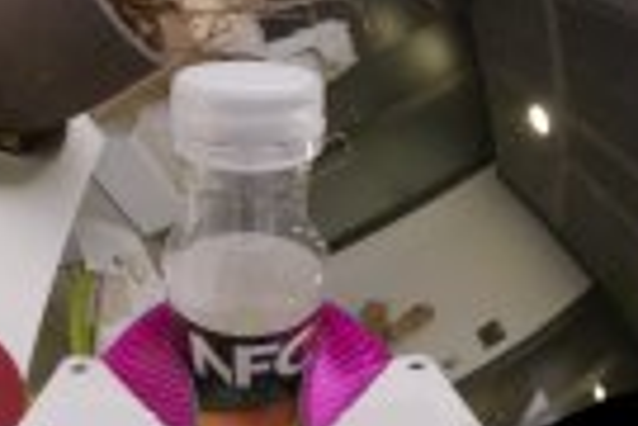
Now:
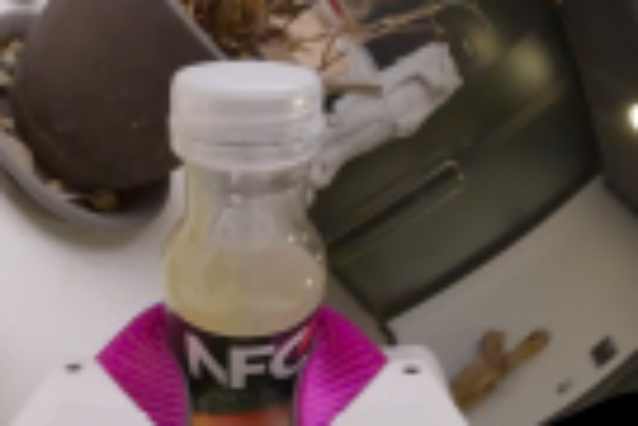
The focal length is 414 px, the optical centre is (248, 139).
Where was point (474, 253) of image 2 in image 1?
[358, 224]
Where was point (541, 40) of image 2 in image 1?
[445, 30]
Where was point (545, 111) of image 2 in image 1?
[440, 97]
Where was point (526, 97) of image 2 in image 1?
[423, 81]
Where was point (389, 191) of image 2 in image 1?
hidden
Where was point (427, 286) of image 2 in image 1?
hidden
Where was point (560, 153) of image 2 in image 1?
[451, 139]
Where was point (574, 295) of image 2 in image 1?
[459, 275]
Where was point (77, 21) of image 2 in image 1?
out of view
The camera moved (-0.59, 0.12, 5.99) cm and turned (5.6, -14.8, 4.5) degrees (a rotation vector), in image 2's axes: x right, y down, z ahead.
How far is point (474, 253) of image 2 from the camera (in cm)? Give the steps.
In image 1: (358, 224)
Lens distortion: too large to triangulate
Depth ≈ 319.9 cm
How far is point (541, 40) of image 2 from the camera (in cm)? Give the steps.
In image 1: (445, 30)
Lens distortion: too large to triangulate
Depth ≈ 246.6 cm
